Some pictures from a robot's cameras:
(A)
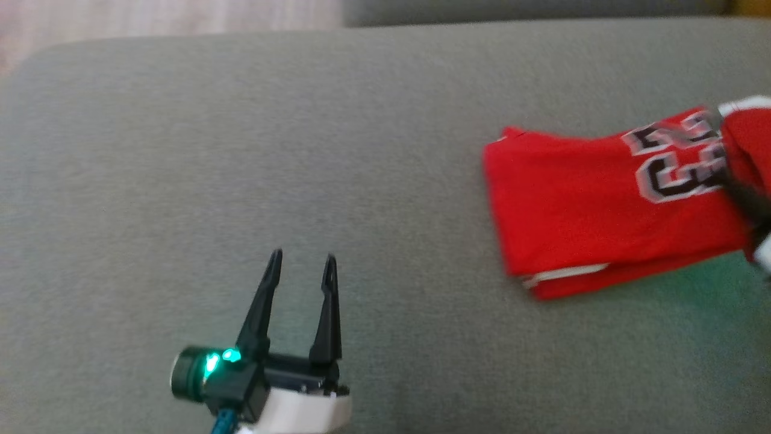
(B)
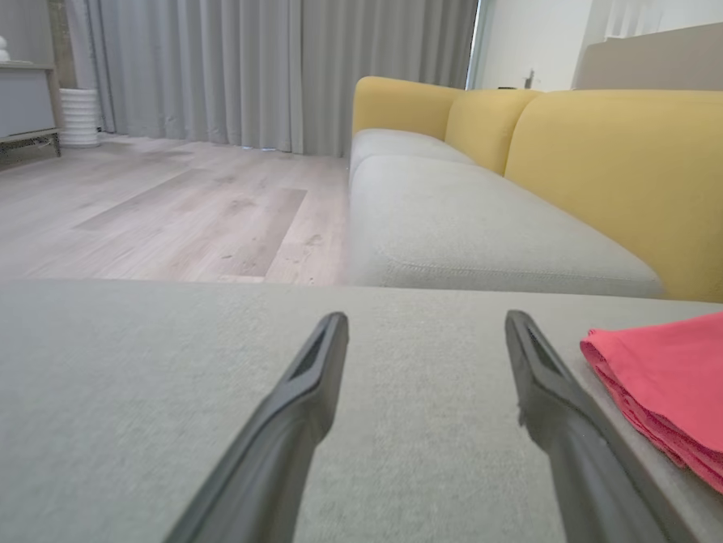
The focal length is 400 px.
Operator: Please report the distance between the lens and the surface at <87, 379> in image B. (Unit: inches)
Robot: approximately 10.4 inches
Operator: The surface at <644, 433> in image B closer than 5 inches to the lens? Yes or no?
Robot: no
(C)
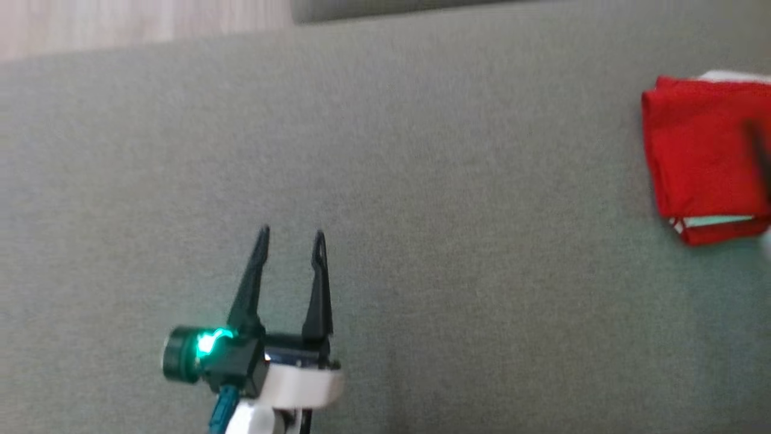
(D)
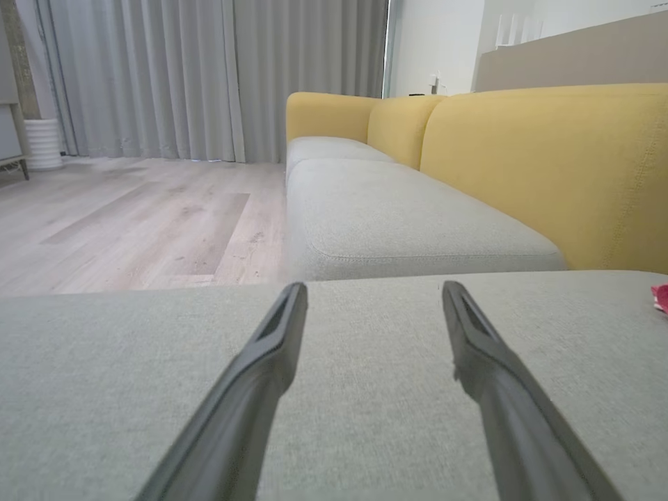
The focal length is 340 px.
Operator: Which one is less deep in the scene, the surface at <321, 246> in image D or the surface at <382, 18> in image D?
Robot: the surface at <321, 246> in image D
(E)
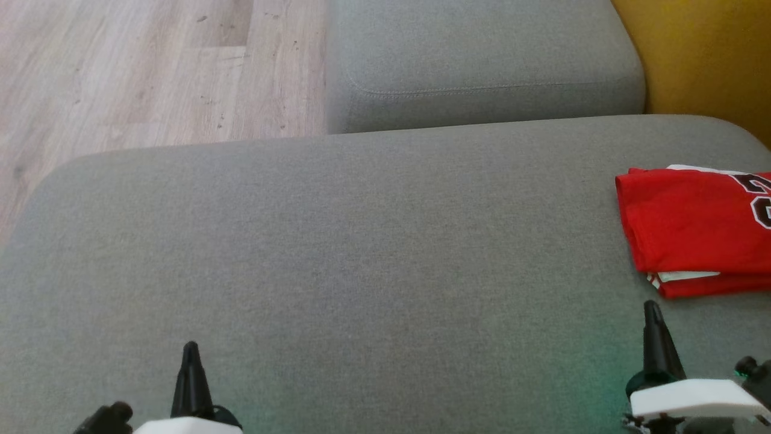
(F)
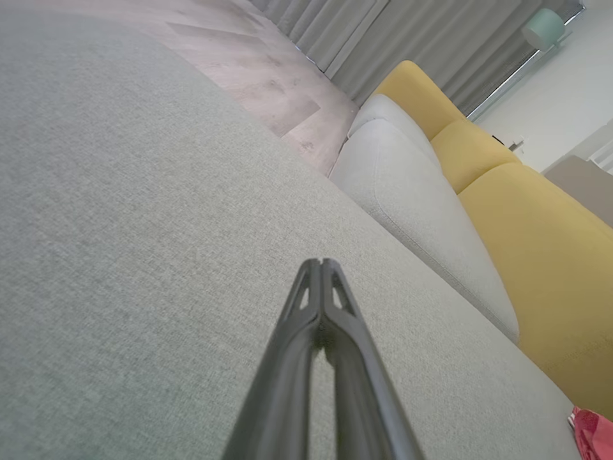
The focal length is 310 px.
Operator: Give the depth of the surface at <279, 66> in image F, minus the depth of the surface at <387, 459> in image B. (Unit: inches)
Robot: 82.1 inches
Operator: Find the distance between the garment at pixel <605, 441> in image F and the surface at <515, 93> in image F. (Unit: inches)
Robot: approximately 122.9 inches
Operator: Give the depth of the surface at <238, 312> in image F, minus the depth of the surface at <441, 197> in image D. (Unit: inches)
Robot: -27.4 inches
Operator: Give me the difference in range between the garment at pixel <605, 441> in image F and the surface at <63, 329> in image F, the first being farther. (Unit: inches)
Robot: approximately 9.4 inches
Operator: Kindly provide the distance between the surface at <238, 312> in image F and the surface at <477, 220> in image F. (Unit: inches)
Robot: approximately 53.9 inches
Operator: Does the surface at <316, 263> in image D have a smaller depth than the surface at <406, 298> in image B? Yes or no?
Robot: no
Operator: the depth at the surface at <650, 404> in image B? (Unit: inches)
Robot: approximately 8.7 inches
